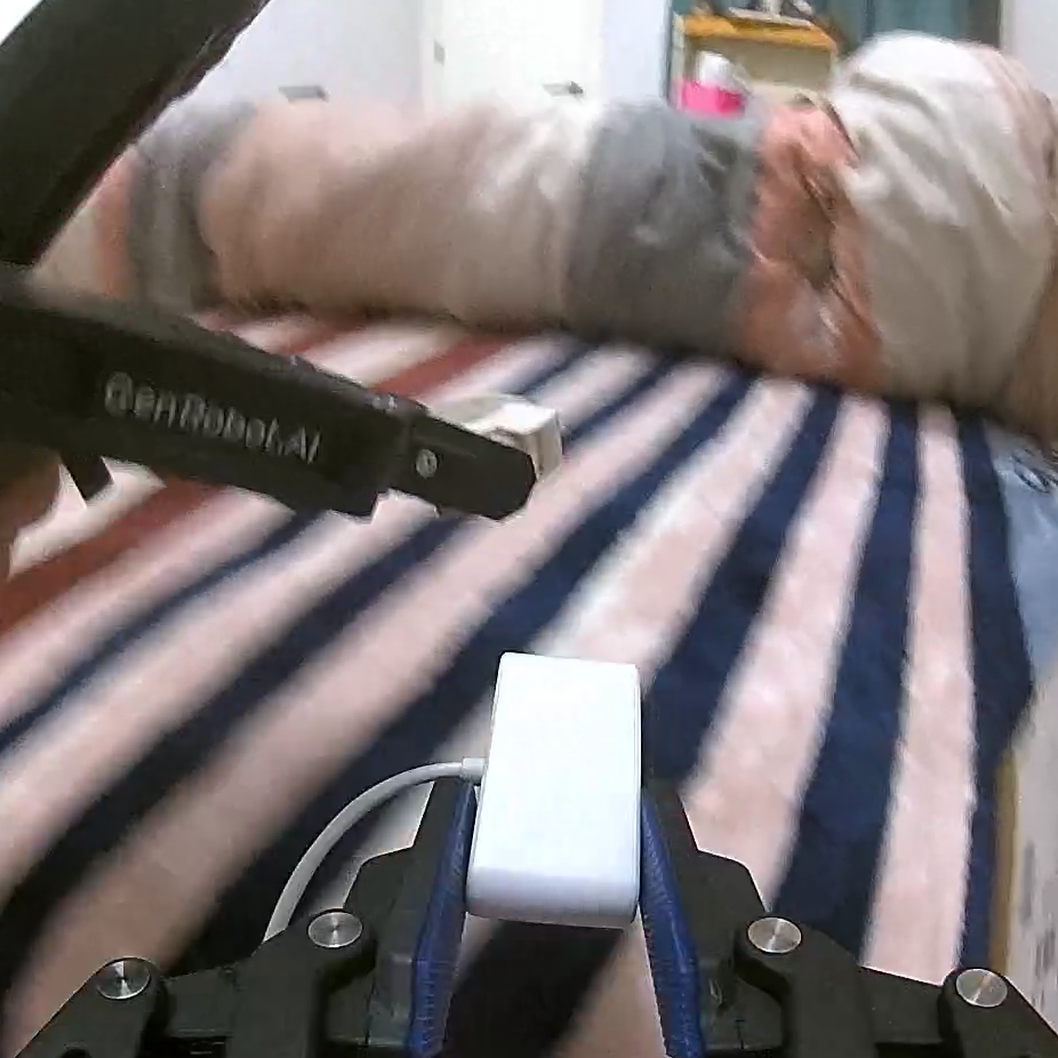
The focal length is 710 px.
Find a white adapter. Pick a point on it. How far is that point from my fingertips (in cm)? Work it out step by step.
Where the fingertips would meet: at (548, 816), depth ~ 12.9 cm
White adapter: at (553, 855), depth ~ 10.4 cm
Ahead = object depth - fingertip depth = 10.4 - 12.9 = -2.5 cm
Right of the fingertips ~ 0.1 cm
Down from the fingertips ~ -0.1 cm
Total distance = sqrt(ahead**2 + right**2 + down**2) = sqrt((-2.5)**2 + 0.1**2 + (-0.1)**2) = 2.5 cm
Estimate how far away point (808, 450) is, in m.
0.44
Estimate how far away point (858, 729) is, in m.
0.24
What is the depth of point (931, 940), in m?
0.17
